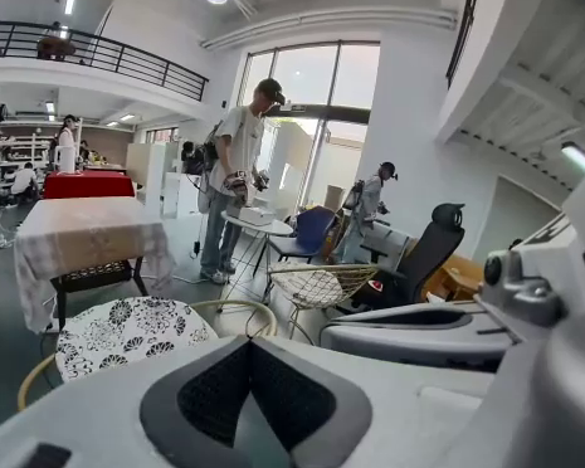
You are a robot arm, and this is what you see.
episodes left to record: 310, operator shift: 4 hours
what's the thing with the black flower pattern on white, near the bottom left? a round chair seat or cushion
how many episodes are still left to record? there are 310 episodes left to record.
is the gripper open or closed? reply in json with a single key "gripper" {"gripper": "closed"}
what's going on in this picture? a wide-angle view over a gripper shows a bright, high-ceilinged workspace with tables and chairs, where two people in caps and backpacks are standing and working with their hands.
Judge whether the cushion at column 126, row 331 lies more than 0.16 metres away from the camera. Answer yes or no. yes
